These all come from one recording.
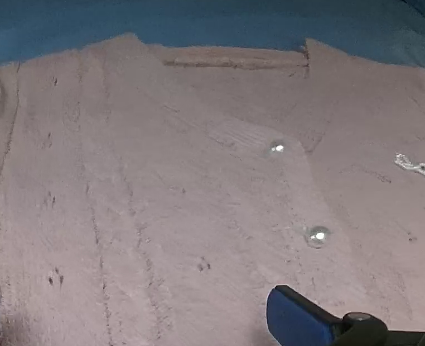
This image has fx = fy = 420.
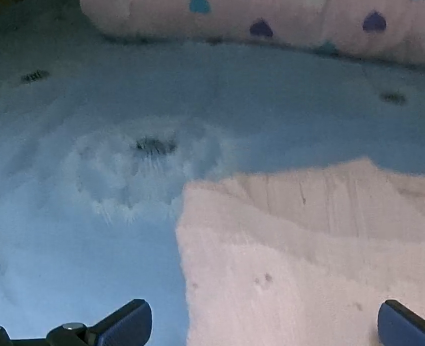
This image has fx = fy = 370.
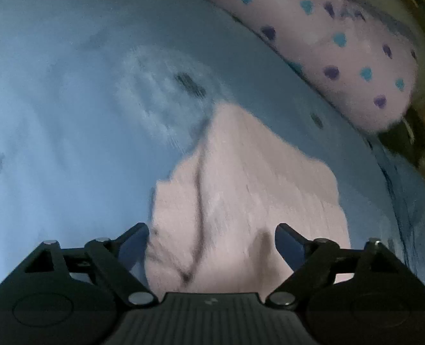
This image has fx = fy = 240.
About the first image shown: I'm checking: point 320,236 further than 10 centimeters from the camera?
Yep

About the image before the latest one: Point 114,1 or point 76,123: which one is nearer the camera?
Pretty sure it's point 76,123.

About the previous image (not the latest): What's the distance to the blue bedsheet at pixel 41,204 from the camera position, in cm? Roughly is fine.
Estimated at 30 centimeters.

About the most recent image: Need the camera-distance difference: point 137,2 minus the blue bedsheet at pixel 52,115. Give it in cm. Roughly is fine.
Point 137,2 sits 17 centimeters further back.

